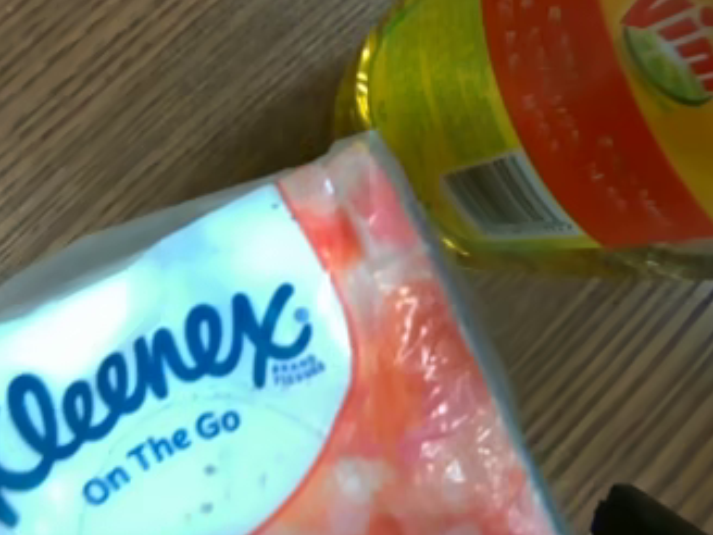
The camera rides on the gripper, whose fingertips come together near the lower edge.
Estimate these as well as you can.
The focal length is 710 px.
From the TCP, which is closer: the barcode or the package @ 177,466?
The package.

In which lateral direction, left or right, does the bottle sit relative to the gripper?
Right.

